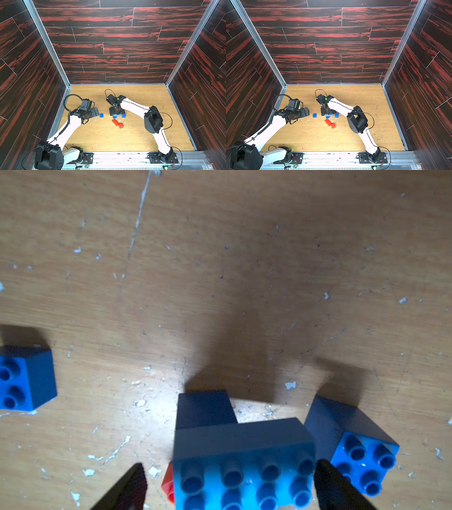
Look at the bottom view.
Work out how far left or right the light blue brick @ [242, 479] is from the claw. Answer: Maybe 0.6 cm right.
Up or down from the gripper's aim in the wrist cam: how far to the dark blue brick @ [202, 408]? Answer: That's 0.8 cm up, gripper frame.
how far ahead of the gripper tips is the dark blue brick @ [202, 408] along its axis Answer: 3.1 cm in the pointing direction.
